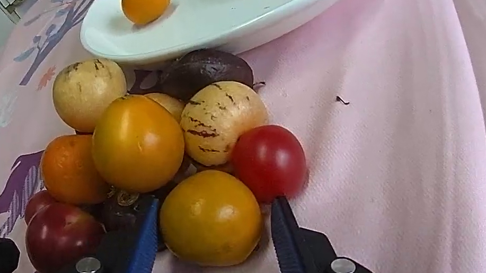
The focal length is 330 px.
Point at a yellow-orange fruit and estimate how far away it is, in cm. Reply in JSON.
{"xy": [211, 218], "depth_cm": 10.7}
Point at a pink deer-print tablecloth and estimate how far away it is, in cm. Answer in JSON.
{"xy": [453, 104], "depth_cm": 11.8}
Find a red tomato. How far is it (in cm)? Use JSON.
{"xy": [268, 164], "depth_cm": 11.9}
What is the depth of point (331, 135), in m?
0.140
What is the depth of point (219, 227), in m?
0.106
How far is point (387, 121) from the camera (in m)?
0.130
